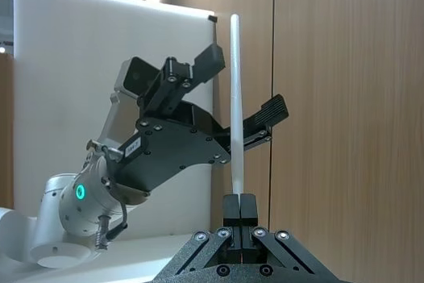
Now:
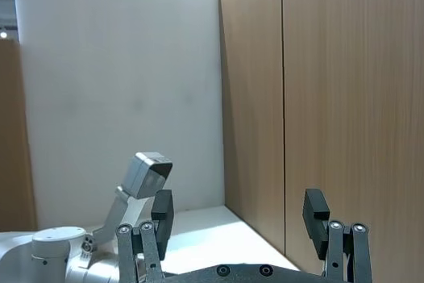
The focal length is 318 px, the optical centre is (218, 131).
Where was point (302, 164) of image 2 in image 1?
[287, 192]
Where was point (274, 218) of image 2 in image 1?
hidden
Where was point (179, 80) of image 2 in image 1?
hidden
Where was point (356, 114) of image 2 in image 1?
[340, 143]
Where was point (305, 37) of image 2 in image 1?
[293, 67]
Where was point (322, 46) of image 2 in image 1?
[309, 76]
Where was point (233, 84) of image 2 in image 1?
[224, 109]
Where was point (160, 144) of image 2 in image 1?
hidden
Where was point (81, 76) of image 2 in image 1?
[73, 94]
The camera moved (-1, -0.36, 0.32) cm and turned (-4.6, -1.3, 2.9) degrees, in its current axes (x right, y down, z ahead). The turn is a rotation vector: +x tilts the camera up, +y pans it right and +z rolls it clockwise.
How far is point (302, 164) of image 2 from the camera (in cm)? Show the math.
Same point in image 1: (287, 192)
Lens distortion: small
Corrected for the turn = (287, 192) rotated by (4.6, 1.3, -2.9) degrees = (296, 162)
Disparity in x = 296 − 302 = -6 px, too small to triangulate
Depth by eye ≈ 59.7 cm
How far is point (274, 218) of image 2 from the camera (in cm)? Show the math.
Same point in image 1: hidden, so can't triangulate
Depth by eye ≈ 72.1 cm
